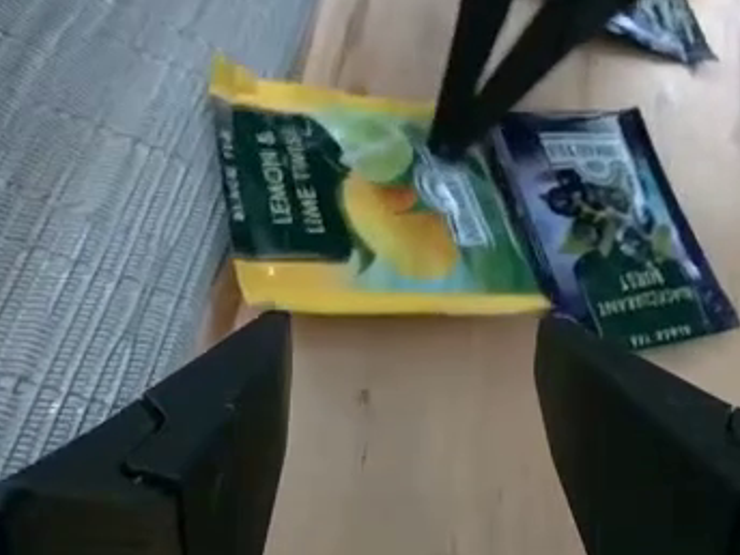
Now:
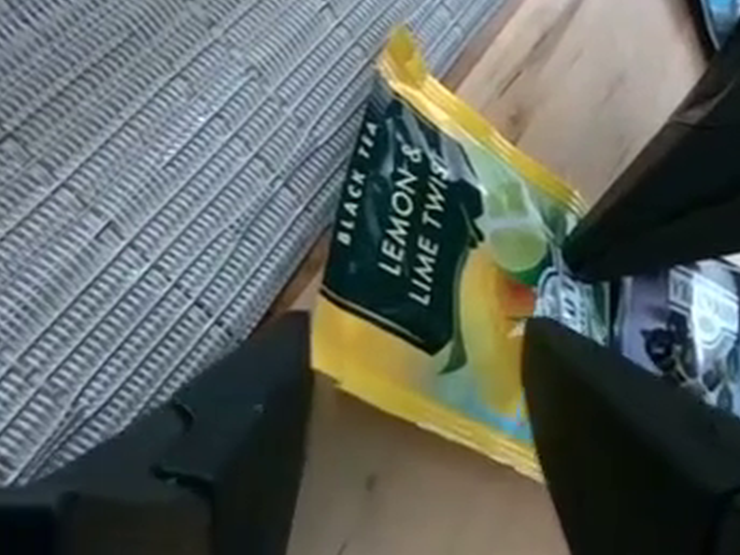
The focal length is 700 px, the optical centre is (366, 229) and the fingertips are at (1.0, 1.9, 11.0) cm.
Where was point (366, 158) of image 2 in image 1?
[232, 158]
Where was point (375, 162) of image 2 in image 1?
[241, 157]
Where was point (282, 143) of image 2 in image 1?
[173, 173]
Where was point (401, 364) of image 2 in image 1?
[323, 280]
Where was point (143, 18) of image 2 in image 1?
[39, 137]
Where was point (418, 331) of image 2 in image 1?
[325, 251]
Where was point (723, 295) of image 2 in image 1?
[601, 138]
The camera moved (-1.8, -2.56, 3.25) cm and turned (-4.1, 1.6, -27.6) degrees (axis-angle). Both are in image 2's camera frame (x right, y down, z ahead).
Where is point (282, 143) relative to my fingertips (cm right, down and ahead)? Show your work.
Match in image 1: (173, 173)
Lens distortion: small
With the camera's turn undone = (173, 173) rotated by (4.1, -1.6, 27.6) degrees = (211, 34)
Shift in y = 34 − 143 = -109 px
Pixels from centre = 34 − 229 = -195 px
Depth = (focal length × move down − pixels from centre × move ahead) / shift = (700 × (-2.56) − (-195) × 3.25) / (-109) = (-1792 − (-633.75)) / (-109) = -1158.25 / (-109) = 10.6 cm
Right of the camera = (x − centre x) × depth / focal length = (282 − 366) × 10.6 / 700 = -1.3 cm
Down from the camera = (y − centre y) × depth / focal length = (143 − 229) × 10.6 / 700 = -1.3 cm
From the fingertips = (right, down, depth) − fingertips = (-1.3, -1.3, 10.6) − (1.0, 1.9, 11.0) = (-2.3, -3.2, -0.4) cm
Between the fingers? no
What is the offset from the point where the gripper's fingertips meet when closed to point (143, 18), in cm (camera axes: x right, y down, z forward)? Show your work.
Match in image 1: (39, 137)
Lens distortion: small
With the camera's turn undone = (39, 137) rotated by (4.1, -1.6, 27.6) degrees = (104, -65)
Shift in y = -65 − 18 = -83 px
Pixels from centre = -65 − 229 = -294 px
Depth = (focal length × move down − pixels from centre × move ahead) / shift = (700 × (-2.56) − (-294) × 3.25) / (-83) = (-1792 − (-955.5)) / (-83) = -836.5 / (-83) = 10.1 cm
Right of the camera = (x − centre x) × depth / focal length = (143 − 366) × 10.1 / 700 = -3.2 cm
Down from the camera = (y − centre y) × depth / focal length = (18 − 229) × 10.1 / 700 = -3.0 cm
From the fingertips = (right, down, depth) − fingertips = (-3.2, -3.0, 10.1) − (1.0, 1.9, 11.0) = (-4.2, -4.9, -0.9) cm
Between the fingers? no
